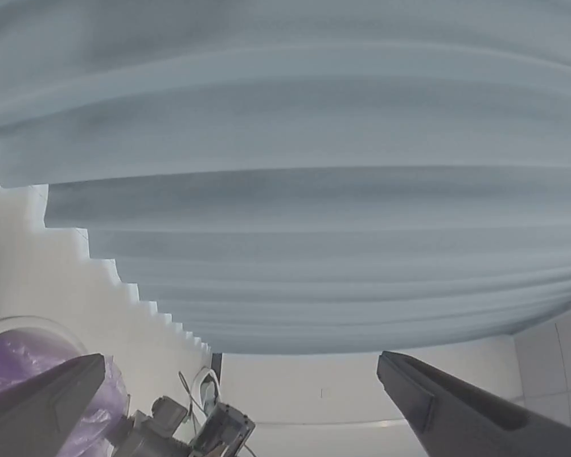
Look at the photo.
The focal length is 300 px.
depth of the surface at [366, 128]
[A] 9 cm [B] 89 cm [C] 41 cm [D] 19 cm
[C]
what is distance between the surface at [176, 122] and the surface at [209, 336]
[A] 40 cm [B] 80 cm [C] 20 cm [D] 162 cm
[D]
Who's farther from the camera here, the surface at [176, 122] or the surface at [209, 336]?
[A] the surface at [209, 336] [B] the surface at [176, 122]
[A]
